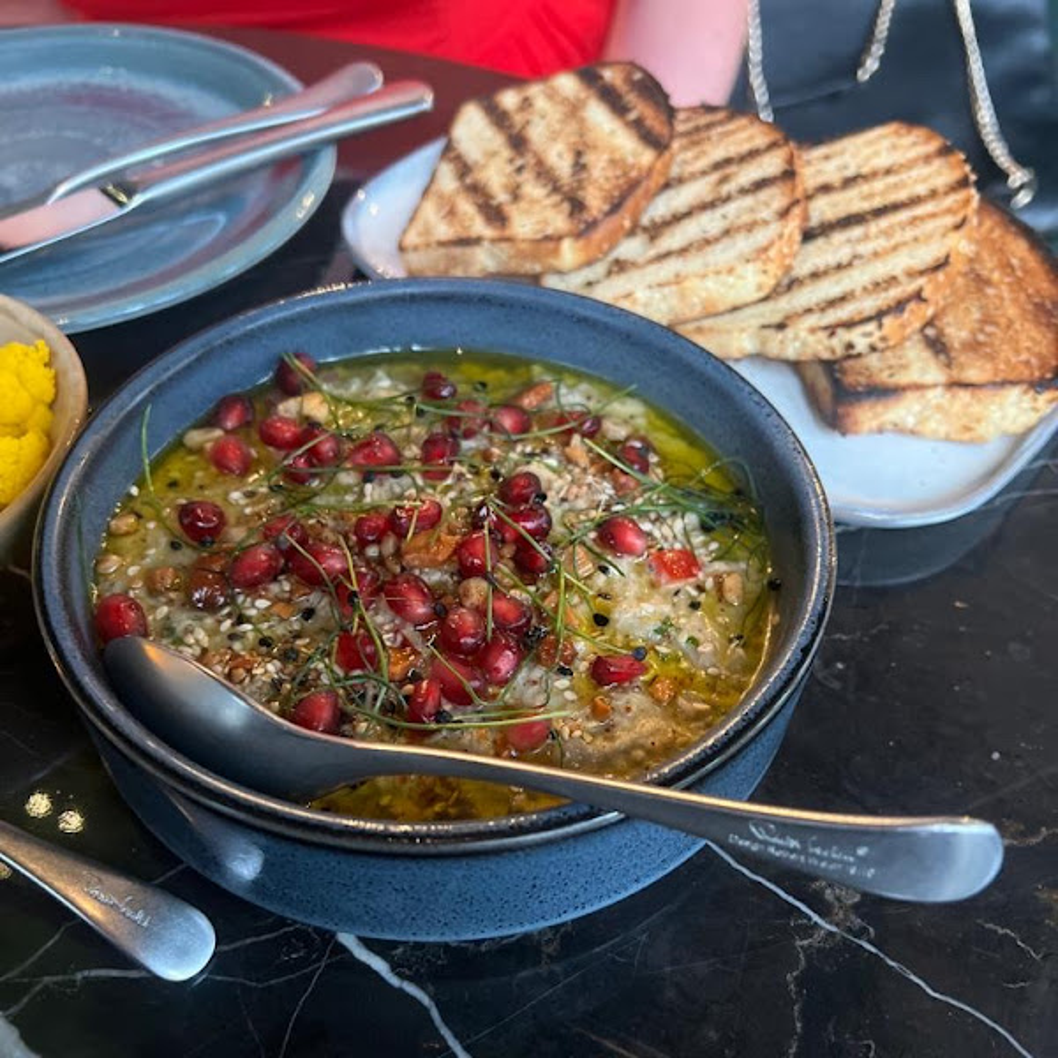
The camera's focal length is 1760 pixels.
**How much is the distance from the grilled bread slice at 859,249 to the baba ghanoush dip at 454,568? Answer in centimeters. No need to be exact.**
They're about 18 cm apart.

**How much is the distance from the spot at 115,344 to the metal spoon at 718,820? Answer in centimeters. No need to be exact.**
They're about 25 cm apart.

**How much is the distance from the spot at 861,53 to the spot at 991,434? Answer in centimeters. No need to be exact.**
They're about 22 cm apart.

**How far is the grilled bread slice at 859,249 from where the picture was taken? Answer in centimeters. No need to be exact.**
The grilled bread slice at 859,249 sits about 50 cm away.

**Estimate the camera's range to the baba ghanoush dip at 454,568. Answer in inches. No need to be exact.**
15 in, roughly.

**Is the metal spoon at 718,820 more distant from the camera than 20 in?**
no

